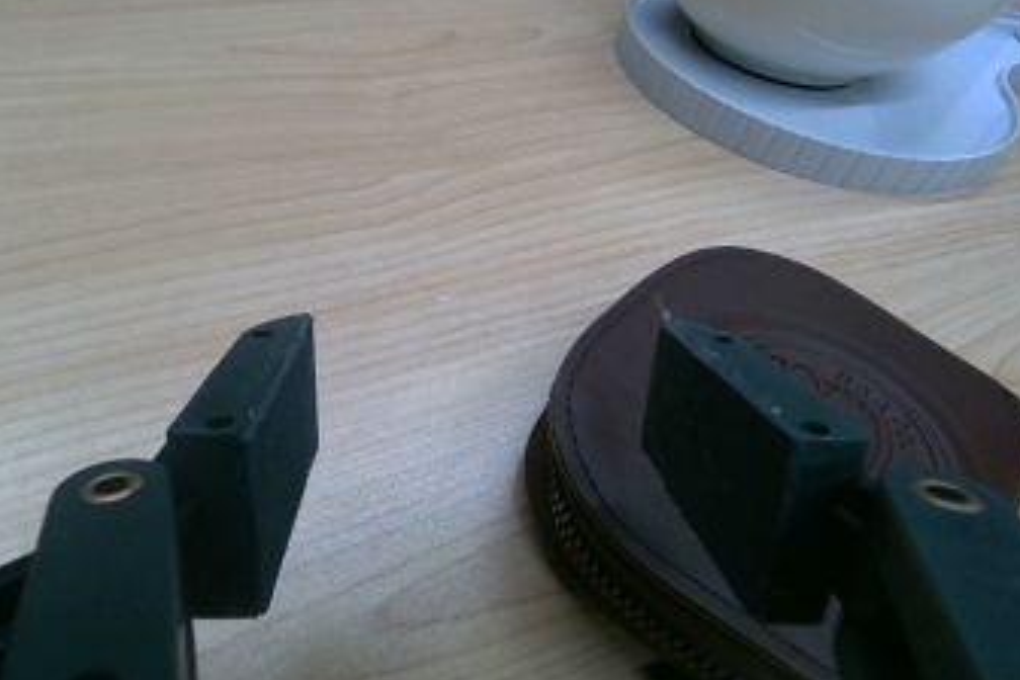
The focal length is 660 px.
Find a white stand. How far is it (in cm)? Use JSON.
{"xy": [909, 132], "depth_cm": 25.5}
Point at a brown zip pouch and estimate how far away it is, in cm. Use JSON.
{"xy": [942, 420], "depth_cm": 13.7}
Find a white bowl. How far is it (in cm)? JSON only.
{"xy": [818, 25], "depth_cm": 23.3}
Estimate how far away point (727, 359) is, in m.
0.085
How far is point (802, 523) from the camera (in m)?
0.070
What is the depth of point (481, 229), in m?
0.205
